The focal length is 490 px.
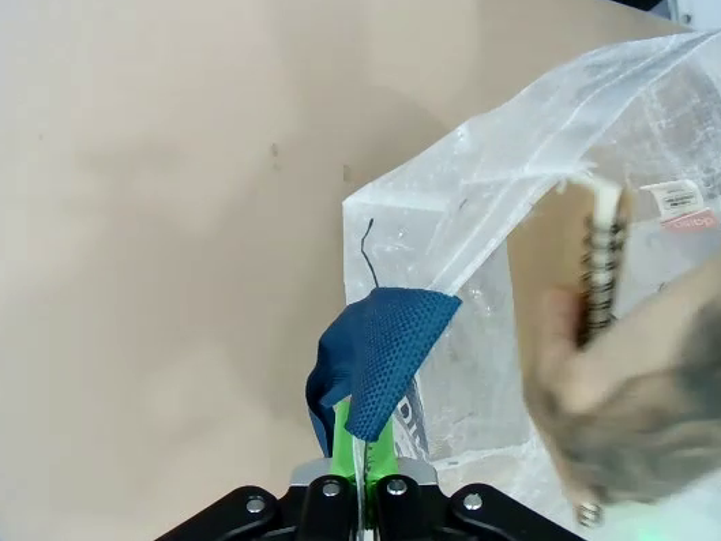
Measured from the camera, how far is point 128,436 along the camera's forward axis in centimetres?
36.2

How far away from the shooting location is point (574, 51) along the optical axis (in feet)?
1.426

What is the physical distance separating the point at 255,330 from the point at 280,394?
0.057 metres

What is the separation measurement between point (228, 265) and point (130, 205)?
0.093 meters

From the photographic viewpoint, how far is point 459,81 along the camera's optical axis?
416 mm

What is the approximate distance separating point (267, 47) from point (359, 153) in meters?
0.118

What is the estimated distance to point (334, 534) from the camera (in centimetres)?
8.5

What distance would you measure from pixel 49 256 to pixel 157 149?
0.403ft

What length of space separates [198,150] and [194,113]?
1.21 inches

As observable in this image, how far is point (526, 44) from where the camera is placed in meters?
0.425

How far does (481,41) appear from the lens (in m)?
0.417

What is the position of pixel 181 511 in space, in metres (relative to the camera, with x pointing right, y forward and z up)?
(-0.156, 0.375, -0.208)

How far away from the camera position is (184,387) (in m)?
0.373

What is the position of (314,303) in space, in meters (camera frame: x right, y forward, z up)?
(-0.037, 0.395, -0.026)

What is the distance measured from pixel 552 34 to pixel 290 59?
0.259 metres

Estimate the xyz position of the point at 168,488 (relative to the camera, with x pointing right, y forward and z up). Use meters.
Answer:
(-0.165, 0.372, -0.184)

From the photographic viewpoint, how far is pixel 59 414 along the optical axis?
346 mm

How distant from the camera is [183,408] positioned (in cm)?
37.3
